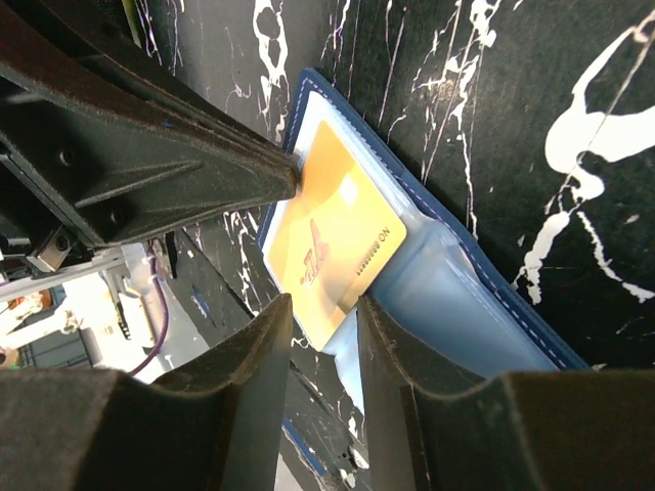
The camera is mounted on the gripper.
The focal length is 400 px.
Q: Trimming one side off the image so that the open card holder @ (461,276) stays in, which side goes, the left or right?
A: Left.
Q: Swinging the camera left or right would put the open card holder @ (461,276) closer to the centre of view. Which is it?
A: Right.
